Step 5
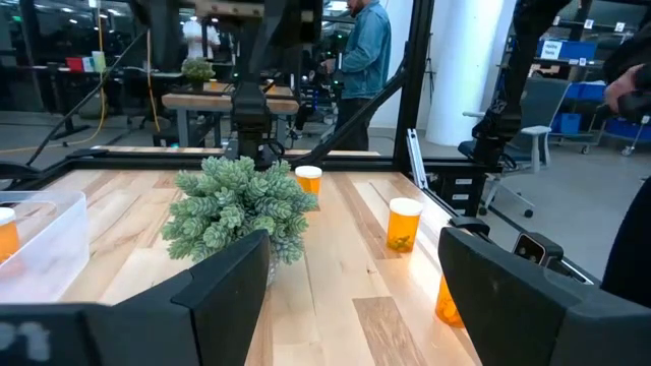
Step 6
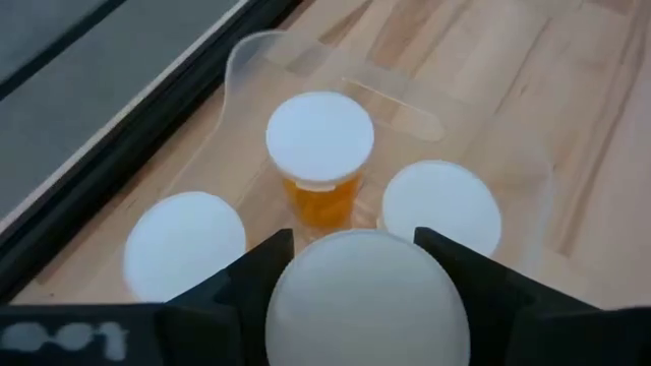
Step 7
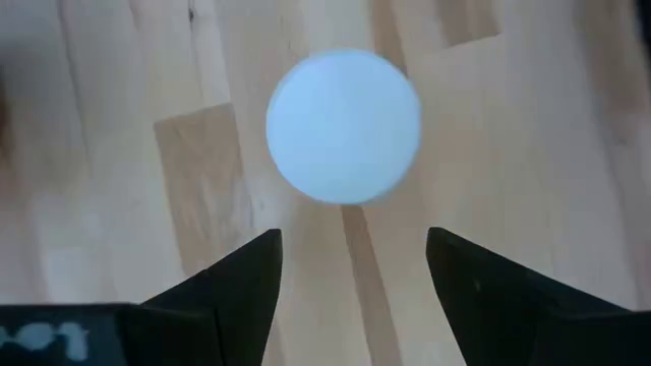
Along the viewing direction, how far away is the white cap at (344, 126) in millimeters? 105 millimetres.
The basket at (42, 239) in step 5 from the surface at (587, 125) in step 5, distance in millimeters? 5282 millimetres.
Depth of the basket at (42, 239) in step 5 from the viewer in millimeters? 290 millimetres.
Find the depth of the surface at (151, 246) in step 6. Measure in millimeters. 120 millimetres.
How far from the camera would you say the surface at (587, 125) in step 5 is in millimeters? 4125 millimetres.
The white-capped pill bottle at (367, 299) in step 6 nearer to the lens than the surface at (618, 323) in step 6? No.
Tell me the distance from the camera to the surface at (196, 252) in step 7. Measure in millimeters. 186 millimetres.
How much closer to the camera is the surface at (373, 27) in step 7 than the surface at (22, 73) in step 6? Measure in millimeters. 1128 millimetres.
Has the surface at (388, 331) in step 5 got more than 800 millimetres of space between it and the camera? No.
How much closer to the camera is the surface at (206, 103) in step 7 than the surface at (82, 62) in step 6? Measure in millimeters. 1123 millimetres.
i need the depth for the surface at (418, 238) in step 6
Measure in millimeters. 101 millimetres.
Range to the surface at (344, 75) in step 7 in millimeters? 104 millimetres.
